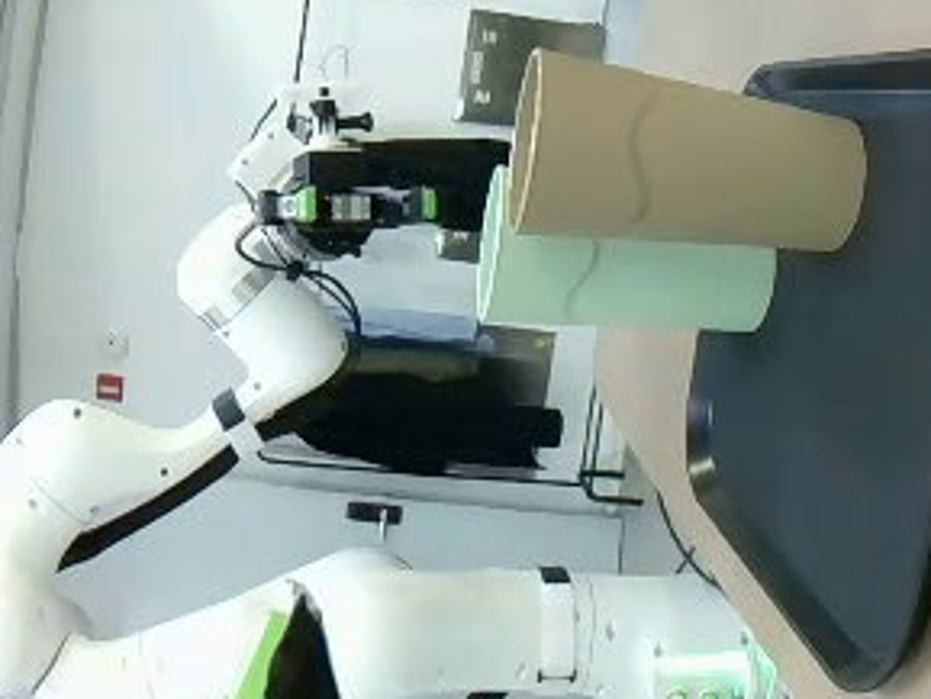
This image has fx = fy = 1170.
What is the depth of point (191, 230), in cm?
404.1
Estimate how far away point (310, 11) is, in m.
4.036
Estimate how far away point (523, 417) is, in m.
4.216
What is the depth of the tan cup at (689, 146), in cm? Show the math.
Actual size ~ 7.0 cm
Edges: (682, 240), (695, 86)
Size in pixels = sqrt((695 - 682)**2 + (240 - 86)**2) = 155 px
Distance = focal length * actual size / size in pixels = 1170 * 7.0 / 155 = 52.8 cm
